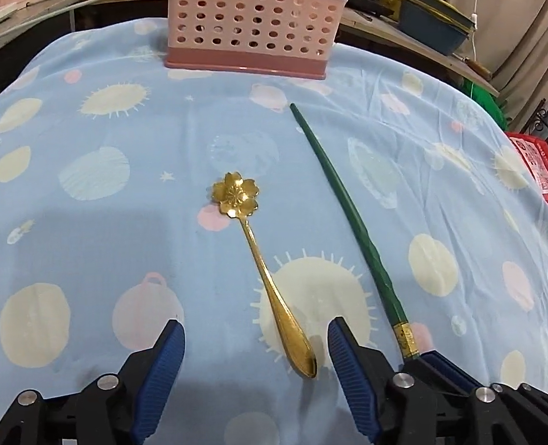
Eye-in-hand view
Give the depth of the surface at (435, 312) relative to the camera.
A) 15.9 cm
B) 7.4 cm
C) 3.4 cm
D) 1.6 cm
A)
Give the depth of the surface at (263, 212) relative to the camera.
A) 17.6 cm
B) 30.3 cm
A)
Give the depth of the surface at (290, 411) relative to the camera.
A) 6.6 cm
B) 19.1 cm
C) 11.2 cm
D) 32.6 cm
C)
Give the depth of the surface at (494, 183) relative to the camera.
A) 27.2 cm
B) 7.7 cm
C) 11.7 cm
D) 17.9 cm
A)
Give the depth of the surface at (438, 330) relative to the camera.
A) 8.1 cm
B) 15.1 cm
B)
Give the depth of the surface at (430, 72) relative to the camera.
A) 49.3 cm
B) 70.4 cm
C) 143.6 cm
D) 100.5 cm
B)
